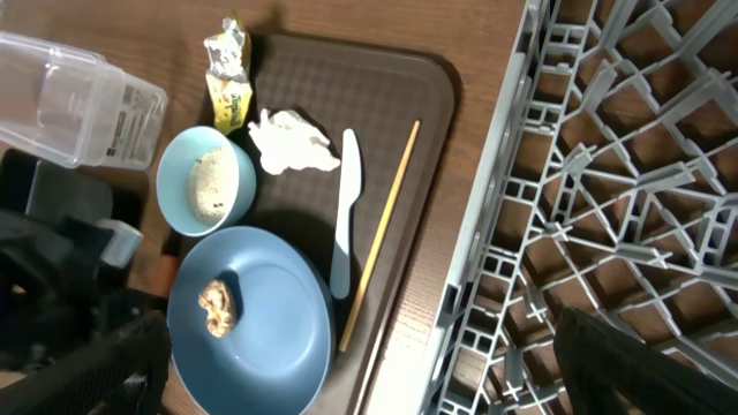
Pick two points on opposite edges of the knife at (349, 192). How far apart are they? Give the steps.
Real span ≈ 17.0 cm
Opposite edges: (339, 299), (355, 132)
Apparent span = √((355 − 339)² + (299 − 132)²) = 168 px
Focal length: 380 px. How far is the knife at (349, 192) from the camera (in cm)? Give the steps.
Depth = focal length × real span / apparent span = 380 × 17.0 / 168 = 38.5 cm
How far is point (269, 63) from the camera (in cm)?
43.4
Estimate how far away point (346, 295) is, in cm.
37.6
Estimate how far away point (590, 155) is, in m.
0.295
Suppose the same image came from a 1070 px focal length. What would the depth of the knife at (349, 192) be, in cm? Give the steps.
Depth = focal length × real span / apparent span = 1070 × 17.0 / 168 = 108.3 cm
